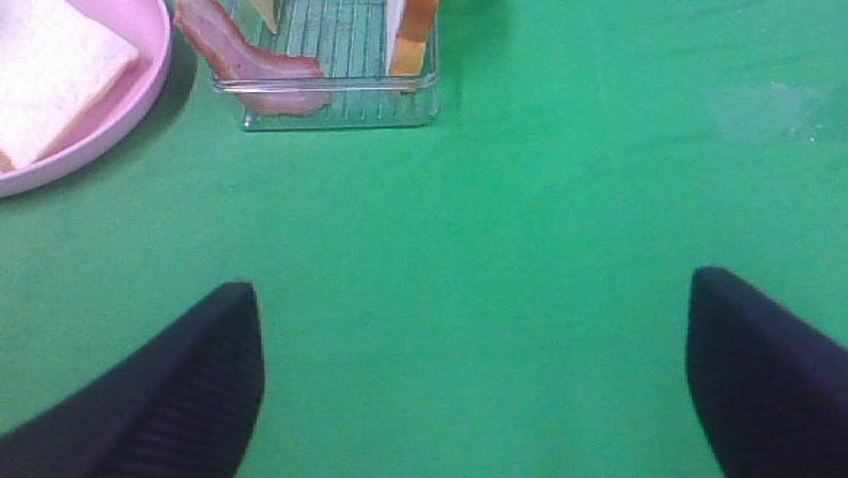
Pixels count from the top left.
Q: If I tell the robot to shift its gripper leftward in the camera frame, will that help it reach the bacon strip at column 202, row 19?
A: yes
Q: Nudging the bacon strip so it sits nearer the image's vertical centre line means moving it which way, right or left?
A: right
